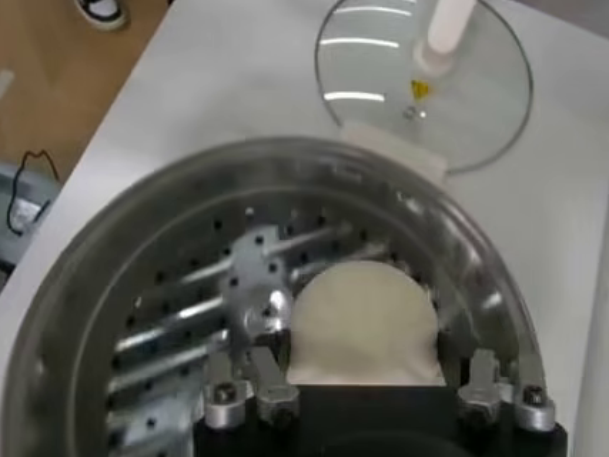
Q1. I'd like to know which is nearer the camera: the held bun at (361, 323) or the spot at (157, 113). Answer in a sentence.
A1. The held bun at (361, 323) is closer.

Q2. Say whether the spot at (608, 143) sits closer to the lens than the spot at (154, 274) does. Write 1 for yes and 0 for no.
A2. 0

Q3. Between the spot at (146, 53) and the spot at (67, 410), which is further from where the shot was taken? Tell me briefly.
A3. the spot at (146, 53)

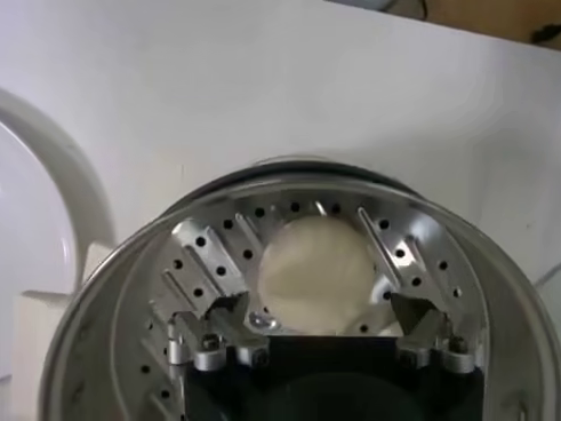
Q4. I'd like to know which is nearer the camera: the baozi at (317, 272) or the spot at (145, 213). Answer in a sentence.
A4. The baozi at (317, 272) is closer.

Q5. Say whether the spot at (321, 192) sits closer to the lens than the spot at (23, 172) does. Write 1 for yes and 0 for no.
A5. 1

Q6. Between the spot at (399, 220) and the spot at (347, 48), which is further from where the shot was taken? Tell me briefly.
A6. the spot at (347, 48)

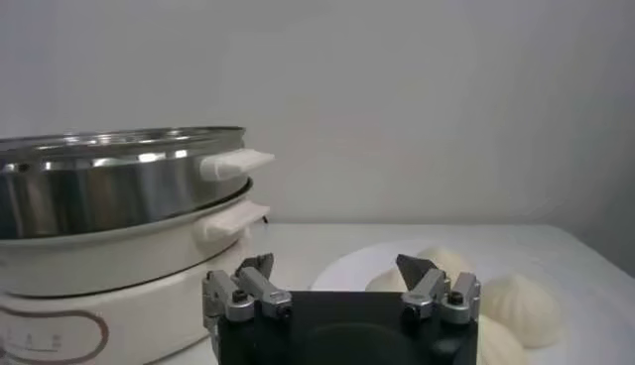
Q7. Say whether the spot at (136, 205) sits closer to the lens than the spot at (38, 190) does. Write 1 for yes and 0 for no.
A7. 0

Q8. Between the spot at (51, 31) and the spot at (82, 314), which is further from where the shot was taken? Tell me briefly.
A8. the spot at (51, 31)

